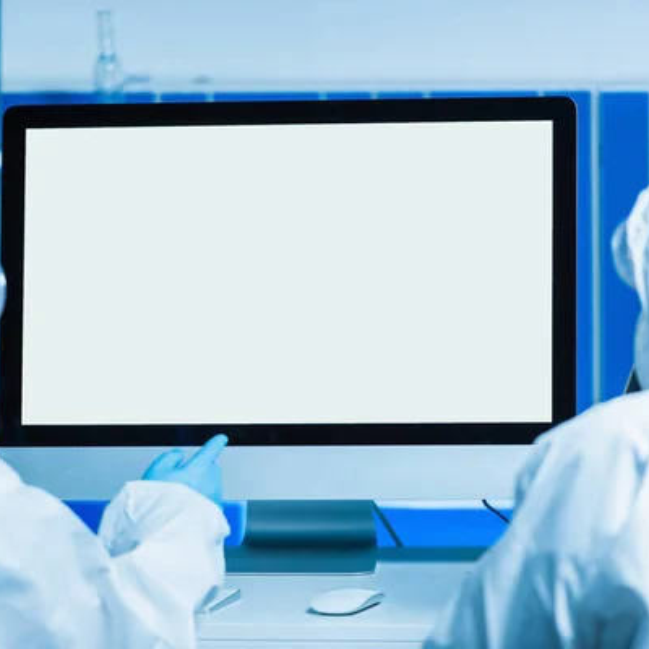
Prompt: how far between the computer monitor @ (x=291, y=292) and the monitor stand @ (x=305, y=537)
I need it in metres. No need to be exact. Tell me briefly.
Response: Best guess: 0.3 metres.

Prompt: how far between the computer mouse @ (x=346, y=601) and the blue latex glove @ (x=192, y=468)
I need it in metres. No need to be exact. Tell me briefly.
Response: Best guess: 0.2 metres.

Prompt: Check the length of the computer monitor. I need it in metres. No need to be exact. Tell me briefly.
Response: Probably 0.6 metres.

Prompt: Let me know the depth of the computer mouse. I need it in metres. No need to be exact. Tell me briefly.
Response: 1.7 metres from the camera.

